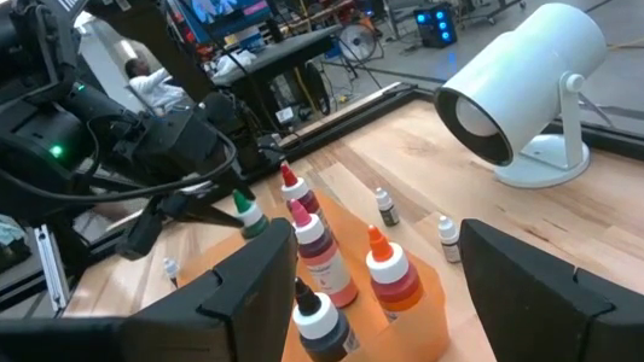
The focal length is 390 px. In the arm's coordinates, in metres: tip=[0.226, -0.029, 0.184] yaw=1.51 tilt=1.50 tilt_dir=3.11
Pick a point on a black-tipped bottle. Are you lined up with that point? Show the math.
Black-tipped bottle: at (329, 339)
Spot straight below the gripper: below the picture
Error right in the picture ≈ -0.066 m
Error up in the picture ≈ 0.091 m
Picture right, in the arm's axes = (cos(yaw), sin(yaw)) = (cos(1.51), sin(1.51)) = (0.061, 0.998)
Picture up, in the arm's axes = (-sin(yaw), cos(yaw)) = (-0.998, 0.061)
Move = error right × picture right + error up × picture up = -0.066 × (0.061, 0.998) + 0.091 × (-0.998, 0.061) = (-0.095, -0.060) m
Target = tip + move = (0.226, -0.029) + (-0.095, -0.060) = (0.131, -0.089) m
Length of the move = √((-0.095)² + (-0.060)²) = 0.112 m
Lined up (within 0.02 m)? 0.112 ≥ 0.02, so no
